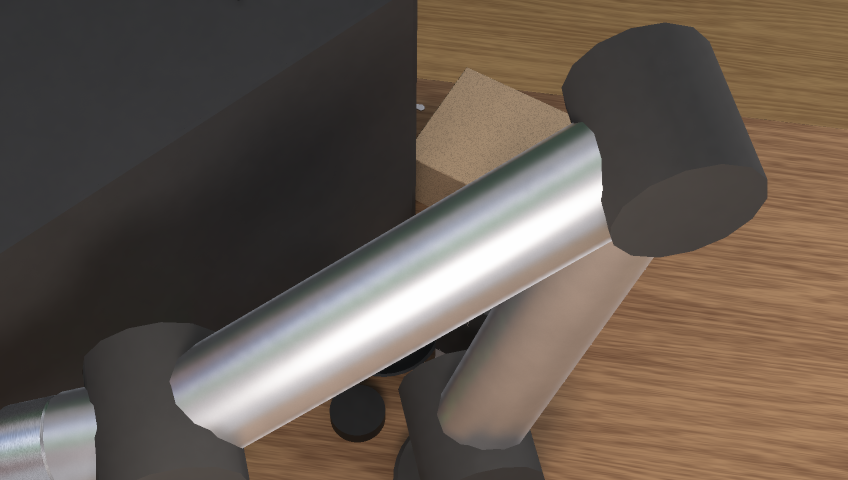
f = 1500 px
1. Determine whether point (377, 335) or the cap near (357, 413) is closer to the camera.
point (377, 335)
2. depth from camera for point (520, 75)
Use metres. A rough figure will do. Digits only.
2.5
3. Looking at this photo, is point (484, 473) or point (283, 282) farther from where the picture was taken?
point (283, 282)
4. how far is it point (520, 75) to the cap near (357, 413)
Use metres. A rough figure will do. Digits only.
1.2
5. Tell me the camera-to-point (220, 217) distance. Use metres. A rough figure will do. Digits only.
1.2
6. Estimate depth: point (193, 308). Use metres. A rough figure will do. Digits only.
1.3
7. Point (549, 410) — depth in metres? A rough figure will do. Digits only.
1.4
